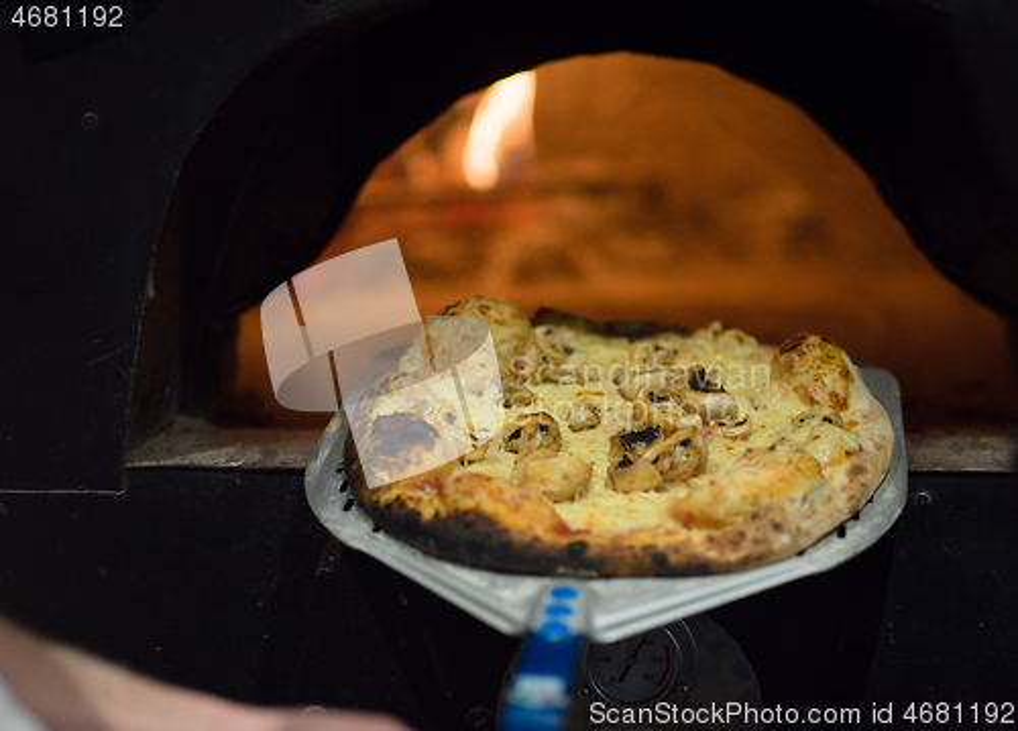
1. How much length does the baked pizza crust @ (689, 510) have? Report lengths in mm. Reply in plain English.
In the real world, the longest dimension of the baked pizza crust @ (689, 510) is about 283 mm.
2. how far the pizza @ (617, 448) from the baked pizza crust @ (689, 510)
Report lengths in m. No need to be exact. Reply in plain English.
The pizza @ (617, 448) and the baked pizza crust @ (689, 510) are 0.07 m apart.
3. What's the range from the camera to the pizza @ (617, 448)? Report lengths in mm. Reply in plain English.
The pizza @ (617, 448) is at a depth of 687 mm.
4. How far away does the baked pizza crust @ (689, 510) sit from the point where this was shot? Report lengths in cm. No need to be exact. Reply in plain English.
In this image, the depth of the baked pizza crust @ (689, 510) is roughly 63 cm.
